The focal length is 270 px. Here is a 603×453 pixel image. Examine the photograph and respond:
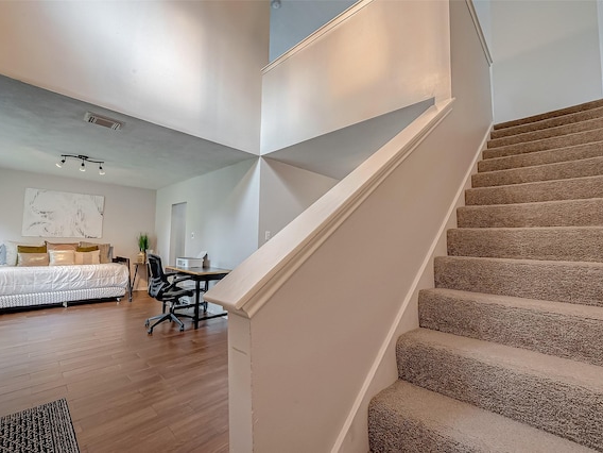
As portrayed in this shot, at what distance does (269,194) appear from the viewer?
3899 millimetres

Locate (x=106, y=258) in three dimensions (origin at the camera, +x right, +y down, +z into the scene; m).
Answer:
(-3.97, 0.66, 5.44)

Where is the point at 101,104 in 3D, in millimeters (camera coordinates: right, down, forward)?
(-1854, -1124, 2472)

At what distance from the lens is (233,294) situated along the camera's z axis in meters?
0.68

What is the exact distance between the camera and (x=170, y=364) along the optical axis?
2437 mm

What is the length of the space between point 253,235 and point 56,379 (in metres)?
2.37

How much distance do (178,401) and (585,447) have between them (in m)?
2.08

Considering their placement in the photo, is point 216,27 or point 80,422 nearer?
point 80,422

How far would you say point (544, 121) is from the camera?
2.78 m

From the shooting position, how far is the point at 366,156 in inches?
146

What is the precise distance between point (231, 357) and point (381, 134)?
284 centimetres

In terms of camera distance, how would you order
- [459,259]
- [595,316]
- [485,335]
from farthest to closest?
[459,259] > [485,335] > [595,316]

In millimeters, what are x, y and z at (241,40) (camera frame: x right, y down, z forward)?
(-800, -2455, 3602)

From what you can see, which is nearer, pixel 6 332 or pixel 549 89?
pixel 6 332

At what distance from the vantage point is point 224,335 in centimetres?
326

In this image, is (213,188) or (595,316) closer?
(595,316)

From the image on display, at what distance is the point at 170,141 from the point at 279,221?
1.77m

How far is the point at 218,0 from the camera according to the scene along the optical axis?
3391 mm

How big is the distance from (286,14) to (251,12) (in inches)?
46.1

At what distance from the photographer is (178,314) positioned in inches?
156

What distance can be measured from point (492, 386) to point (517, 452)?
0.22m

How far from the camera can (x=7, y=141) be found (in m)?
3.32

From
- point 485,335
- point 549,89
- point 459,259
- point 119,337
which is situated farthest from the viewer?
point 549,89
